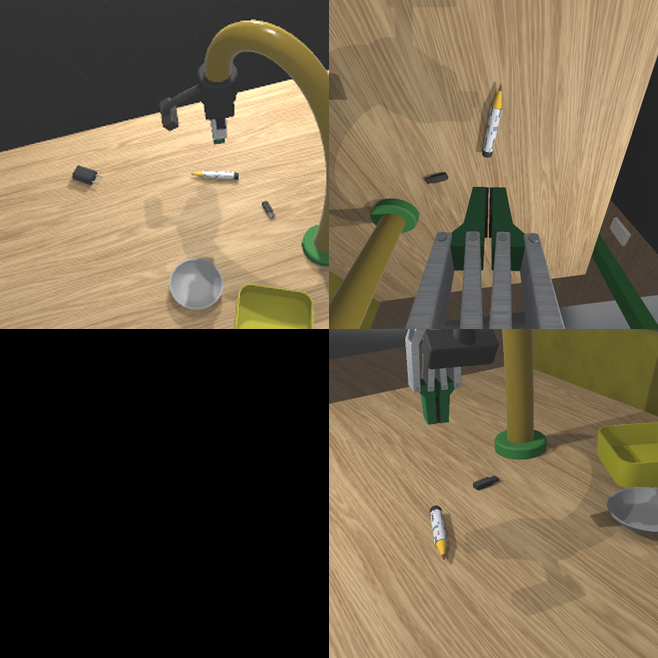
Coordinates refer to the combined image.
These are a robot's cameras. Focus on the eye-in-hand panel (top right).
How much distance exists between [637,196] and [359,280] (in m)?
0.868

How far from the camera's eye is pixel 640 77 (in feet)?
0.759

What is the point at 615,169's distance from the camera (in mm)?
321

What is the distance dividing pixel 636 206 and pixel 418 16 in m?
0.889

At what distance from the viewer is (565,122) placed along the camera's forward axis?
26.2cm

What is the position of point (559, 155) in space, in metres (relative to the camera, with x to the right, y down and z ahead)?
(0.118, -0.016, 0.297)

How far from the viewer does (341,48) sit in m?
0.196

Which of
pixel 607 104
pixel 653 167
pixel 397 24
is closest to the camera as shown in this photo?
pixel 397 24

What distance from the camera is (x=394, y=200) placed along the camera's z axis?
33.1 cm

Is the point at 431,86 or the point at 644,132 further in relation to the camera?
the point at 644,132

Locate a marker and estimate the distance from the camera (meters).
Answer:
(493, 124), 0.241 meters

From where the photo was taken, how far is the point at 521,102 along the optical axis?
242mm

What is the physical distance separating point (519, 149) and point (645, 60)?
20.3 centimetres

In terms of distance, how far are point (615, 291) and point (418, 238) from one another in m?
2.015

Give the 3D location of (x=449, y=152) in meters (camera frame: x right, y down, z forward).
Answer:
(-0.075, -0.020, 0.282)

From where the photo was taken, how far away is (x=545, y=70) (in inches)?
8.67

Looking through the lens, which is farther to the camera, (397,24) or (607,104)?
(607,104)

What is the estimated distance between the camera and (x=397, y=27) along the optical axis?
7.39 inches

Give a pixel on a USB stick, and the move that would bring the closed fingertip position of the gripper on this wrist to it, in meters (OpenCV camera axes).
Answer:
(436, 178), offset (-0.099, -0.001, 0.176)
